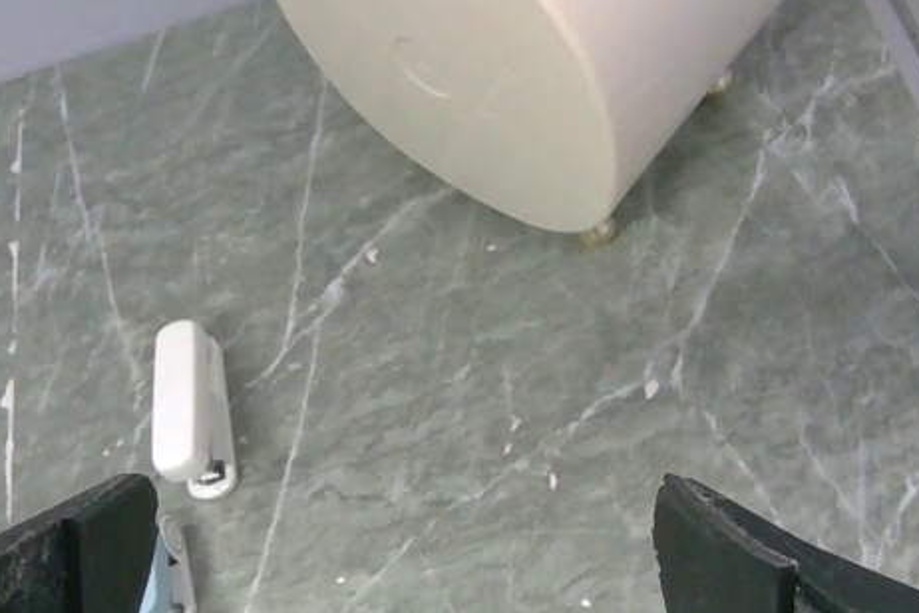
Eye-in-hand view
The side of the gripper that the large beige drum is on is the right.
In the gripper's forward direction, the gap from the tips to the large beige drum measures twenty-five centimetres.
